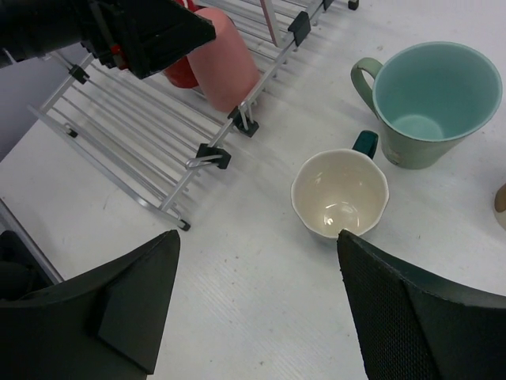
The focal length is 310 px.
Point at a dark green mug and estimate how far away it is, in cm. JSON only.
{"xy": [340, 193], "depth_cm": 33.3}
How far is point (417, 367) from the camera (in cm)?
7.7
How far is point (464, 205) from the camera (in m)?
0.34
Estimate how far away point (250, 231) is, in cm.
39.9
